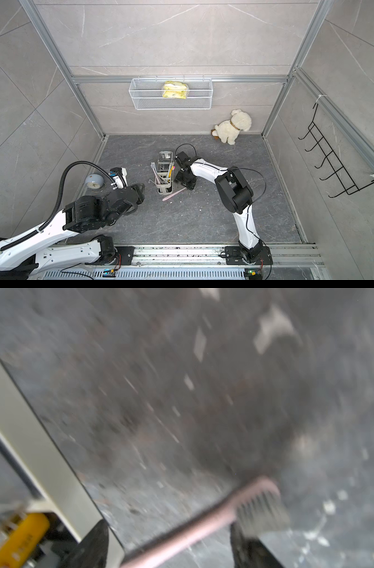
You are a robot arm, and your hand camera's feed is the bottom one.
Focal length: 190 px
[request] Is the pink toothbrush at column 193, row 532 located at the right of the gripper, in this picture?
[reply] Yes.
